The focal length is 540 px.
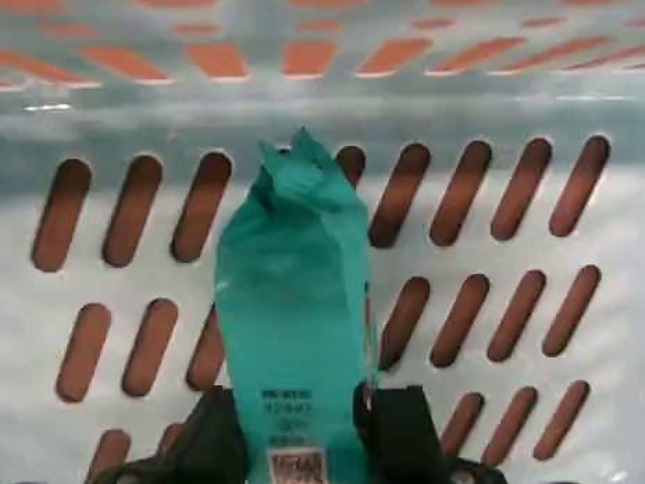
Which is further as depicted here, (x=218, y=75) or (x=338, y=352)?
(x=218, y=75)

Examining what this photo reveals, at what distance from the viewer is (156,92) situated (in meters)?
0.16

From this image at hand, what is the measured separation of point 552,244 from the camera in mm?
191

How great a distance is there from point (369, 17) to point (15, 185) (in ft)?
0.44

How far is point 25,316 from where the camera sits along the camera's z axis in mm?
180

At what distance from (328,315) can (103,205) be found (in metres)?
0.10

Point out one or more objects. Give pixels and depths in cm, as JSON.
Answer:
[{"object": "potato chips", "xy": [292, 320], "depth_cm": 11.0}]

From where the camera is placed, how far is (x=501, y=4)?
78 millimetres

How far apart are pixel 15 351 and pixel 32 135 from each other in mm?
71

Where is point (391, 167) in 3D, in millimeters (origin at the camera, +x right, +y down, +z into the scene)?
(23, -25, 179)

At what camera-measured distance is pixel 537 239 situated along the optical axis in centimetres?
19.0

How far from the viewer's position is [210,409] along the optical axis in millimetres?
128

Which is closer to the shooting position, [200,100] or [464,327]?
[200,100]

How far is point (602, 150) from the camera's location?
18.4 centimetres

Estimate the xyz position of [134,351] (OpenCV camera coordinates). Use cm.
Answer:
(-6.4, 3.7, 18.6)

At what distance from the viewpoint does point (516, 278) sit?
192 mm

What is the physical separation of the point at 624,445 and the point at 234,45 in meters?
0.22

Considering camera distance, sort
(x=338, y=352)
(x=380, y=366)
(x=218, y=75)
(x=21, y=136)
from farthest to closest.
(x=380, y=366) → (x=21, y=136) → (x=218, y=75) → (x=338, y=352)
